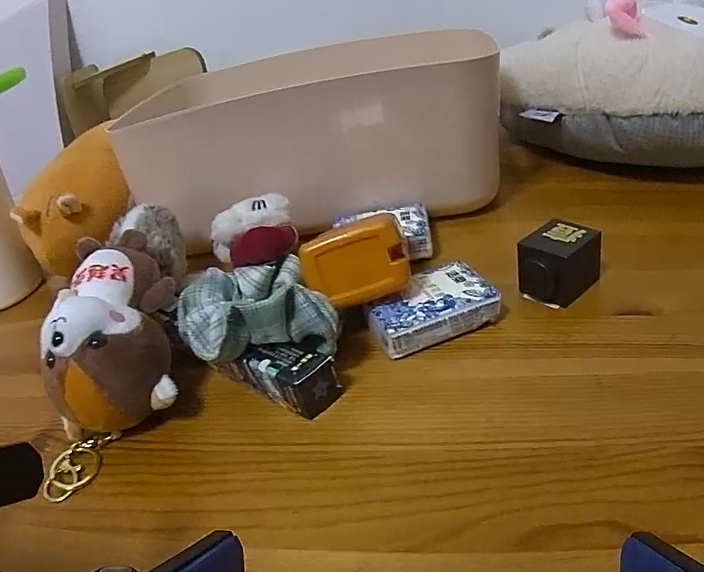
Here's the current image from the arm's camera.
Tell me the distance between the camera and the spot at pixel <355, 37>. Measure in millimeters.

686 millimeters

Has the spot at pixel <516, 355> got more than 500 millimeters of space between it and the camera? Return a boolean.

false

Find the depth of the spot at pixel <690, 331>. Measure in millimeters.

267 millimeters

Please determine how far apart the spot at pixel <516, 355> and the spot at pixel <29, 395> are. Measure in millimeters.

303 millimeters

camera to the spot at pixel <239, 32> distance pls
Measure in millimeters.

708 millimeters

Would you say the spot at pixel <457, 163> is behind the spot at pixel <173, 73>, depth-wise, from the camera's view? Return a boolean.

false

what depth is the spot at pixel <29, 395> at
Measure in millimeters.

344 millimeters

